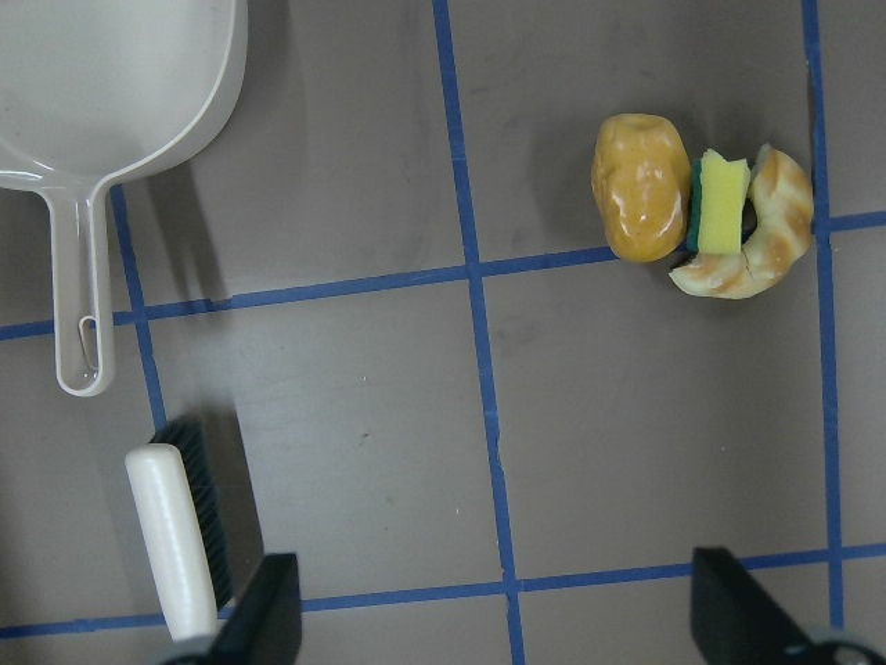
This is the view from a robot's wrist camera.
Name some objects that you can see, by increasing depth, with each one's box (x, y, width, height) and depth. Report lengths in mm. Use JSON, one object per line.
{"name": "yellow sponge", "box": [694, 150, 56, 105], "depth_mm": 372}
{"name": "white brush", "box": [126, 443, 93, 198], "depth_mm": 421}
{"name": "white plastic pan", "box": [0, 0, 246, 396], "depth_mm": 442}

